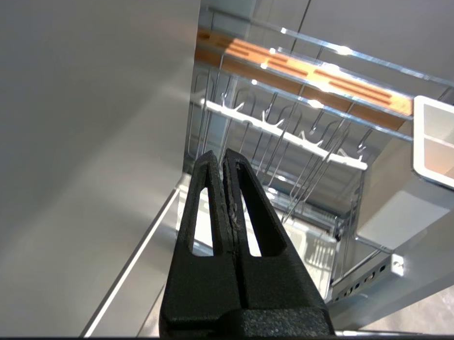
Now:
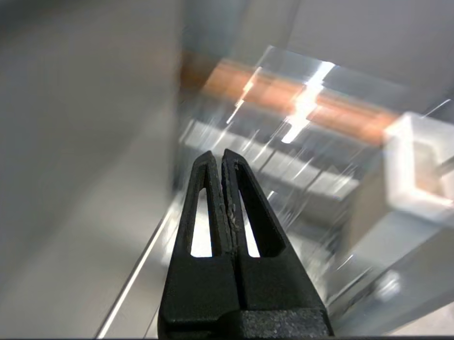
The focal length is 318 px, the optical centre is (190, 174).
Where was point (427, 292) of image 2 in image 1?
[433, 274]
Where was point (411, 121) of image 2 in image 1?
[425, 104]
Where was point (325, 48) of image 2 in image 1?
[339, 32]
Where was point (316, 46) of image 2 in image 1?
[329, 30]
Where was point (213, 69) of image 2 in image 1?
[225, 50]
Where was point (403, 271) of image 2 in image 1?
[409, 254]
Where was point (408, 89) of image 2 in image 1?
[422, 74]
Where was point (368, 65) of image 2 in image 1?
[382, 50]
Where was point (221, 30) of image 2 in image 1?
[235, 12]
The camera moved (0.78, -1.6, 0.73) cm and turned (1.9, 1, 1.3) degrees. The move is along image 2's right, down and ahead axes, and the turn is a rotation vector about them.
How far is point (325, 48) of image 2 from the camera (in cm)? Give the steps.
Match in image 1: (339, 32)
Lens distortion: small
Corrected for the turn = (339, 32) rotated by (-1.9, -1, -1.3) degrees = (327, 42)
Disparity in y = 42 - 48 = -6 px, too small to triangulate
Estimated depth ≈ 56.8 cm
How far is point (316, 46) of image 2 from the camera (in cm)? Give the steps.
Match in image 1: (329, 30)
Lens distortion: small
Corrected for the turn = (329, 30) rotated by (-1.9, -1, -1.3) degrees = (317, 41)
Disparity in y = 41 - 46 = -5 px, too small to triangulate
Estimated depth ≈ 57.1 cm
